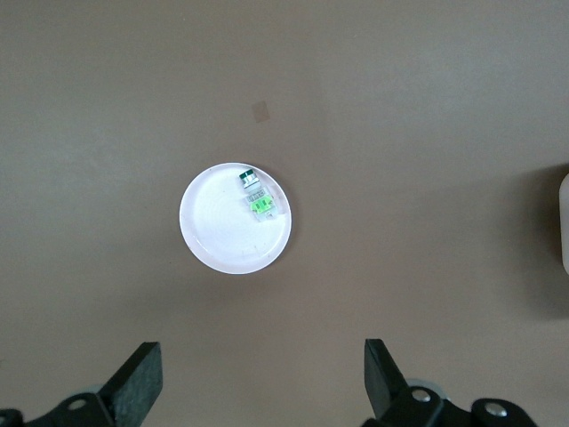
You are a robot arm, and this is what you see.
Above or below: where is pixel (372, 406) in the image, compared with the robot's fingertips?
below

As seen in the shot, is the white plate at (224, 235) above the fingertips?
yes

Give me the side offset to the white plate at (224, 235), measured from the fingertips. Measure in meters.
left: 0.096 m

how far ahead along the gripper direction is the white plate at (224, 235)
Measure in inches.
16.5 in

